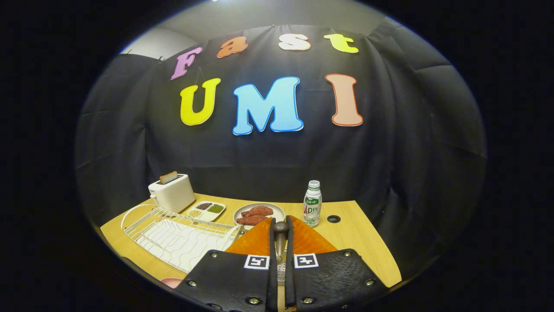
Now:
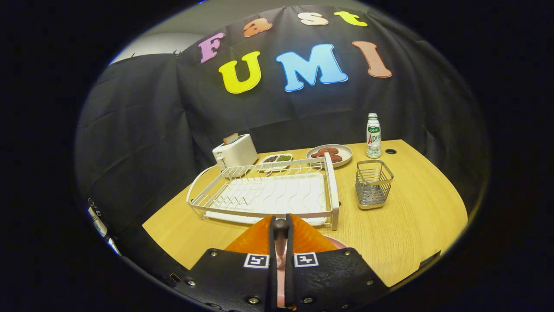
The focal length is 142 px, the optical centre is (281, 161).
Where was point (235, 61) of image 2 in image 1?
[196, 86]
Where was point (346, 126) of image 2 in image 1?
[290, 185]
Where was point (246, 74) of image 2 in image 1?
[200, 105]
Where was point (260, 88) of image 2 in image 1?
[211, 124]
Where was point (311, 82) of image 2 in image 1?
[261, 127]
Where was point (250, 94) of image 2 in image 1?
[200, 129]
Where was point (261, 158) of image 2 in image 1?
[197, 201]
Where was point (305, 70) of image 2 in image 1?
[258, 111]
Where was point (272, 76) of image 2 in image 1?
[225, 112]
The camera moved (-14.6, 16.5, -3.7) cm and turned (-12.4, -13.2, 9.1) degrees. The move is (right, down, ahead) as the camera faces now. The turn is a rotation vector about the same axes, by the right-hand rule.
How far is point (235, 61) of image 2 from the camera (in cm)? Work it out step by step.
In image 1: (196, 86)
Lens distortion: too large to triangulate
Depth ≈ 64.5 cm
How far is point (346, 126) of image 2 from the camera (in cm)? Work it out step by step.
In image 1: (290, 185)
Lens distortion: too large to triangulate
Depth ≈ 66.6 cm
